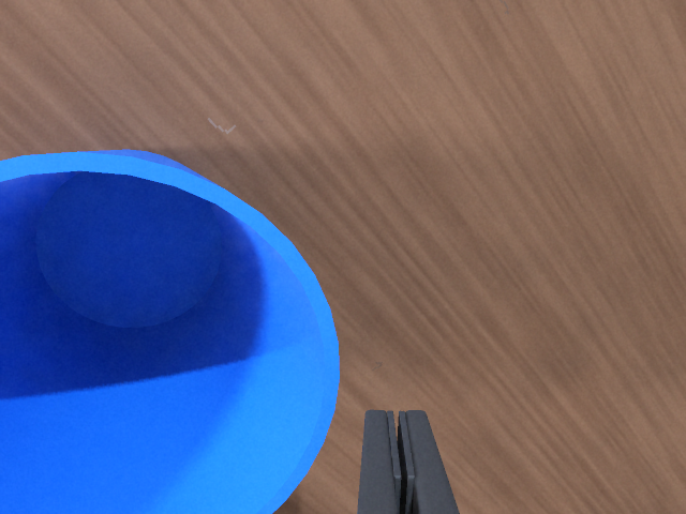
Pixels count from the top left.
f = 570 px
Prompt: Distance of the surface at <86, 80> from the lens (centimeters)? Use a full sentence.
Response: The z-distance from the camera to the surface at <86, 80> is 17.0 centimeters.

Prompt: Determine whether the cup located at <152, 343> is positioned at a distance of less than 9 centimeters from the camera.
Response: no

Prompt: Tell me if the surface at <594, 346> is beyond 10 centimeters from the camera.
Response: yes

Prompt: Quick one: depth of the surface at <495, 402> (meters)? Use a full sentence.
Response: Measured from the camera, the surface at <495, 402> is 0.254 meters away.

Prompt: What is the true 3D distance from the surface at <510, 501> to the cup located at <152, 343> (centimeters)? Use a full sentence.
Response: The actual distance between the surface at <510, 501> and the cup located at <152, 343> is close to 19.1 centimeters.

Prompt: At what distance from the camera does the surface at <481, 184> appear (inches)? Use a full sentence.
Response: The camera sees the surface at <481, 184> at a depth of 8.6 inches.

